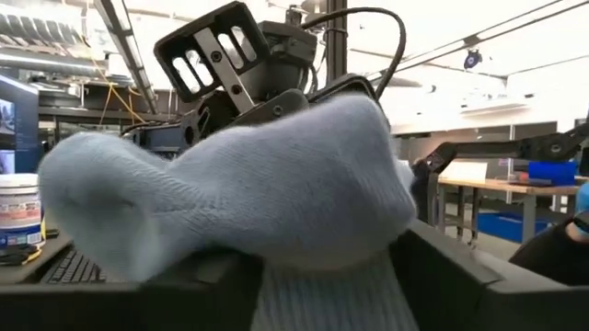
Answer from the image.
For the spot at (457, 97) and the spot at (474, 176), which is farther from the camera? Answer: Of the spot at (457, 97) and the spot at (474, 176), the one farther from the camera is the spot at (457, 97).
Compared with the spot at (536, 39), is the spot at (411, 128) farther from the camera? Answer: yes
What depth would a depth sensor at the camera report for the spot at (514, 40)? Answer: The depth at the spot at (514, 40) is 14.5 feet.
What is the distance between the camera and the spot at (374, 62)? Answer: The photo places the spot at (374, 62) at a depth of 16.5 feet.
